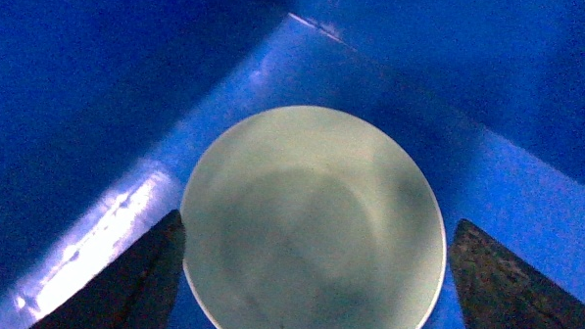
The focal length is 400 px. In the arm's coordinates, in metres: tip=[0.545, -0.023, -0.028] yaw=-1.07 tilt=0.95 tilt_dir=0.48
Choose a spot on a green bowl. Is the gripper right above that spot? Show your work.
Green bowl: pixel (313, 230)
Going straight down, the gripper lands at: (288, 267)
Offset right in the image ~ 0.014 m
Offset up in the image ~ 0.020 m
Image right, in the arm's axes = (cos(yaw), sin(yaw)) = (cos(-1.07), sin(-1.07)) = (0.480, -0.877)
Image up, in the arm's axes = (-sin(yaw), cos(yaw)) = (0.877, 0.480)
Move = offset right * image right + offset up * image up = 0.014 * (0.480, -0.877) + 0.020 * (0.877, 0.480) = (0.024, -0.003) m
Target = tip + move = (0.545, -0.023) + (0.024, -0.003) = (0.569, -0.026) m
Length of the move = sqrt(0.024**2 + (-0.003)**2) = 0.024 m
Lined up (within 0.02 m)? 0.024 >= 0.02, so no
